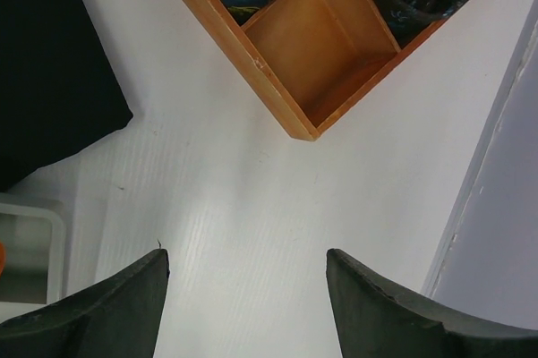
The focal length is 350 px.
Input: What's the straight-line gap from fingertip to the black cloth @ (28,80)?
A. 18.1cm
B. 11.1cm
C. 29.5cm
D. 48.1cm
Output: A. 18.1cm
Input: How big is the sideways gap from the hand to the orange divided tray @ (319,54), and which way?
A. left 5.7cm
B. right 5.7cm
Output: B. right 5.7cm
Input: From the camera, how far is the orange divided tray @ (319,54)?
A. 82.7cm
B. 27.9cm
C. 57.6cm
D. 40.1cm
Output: B. 27.9cm
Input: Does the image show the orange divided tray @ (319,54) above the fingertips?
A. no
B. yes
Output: B. yes
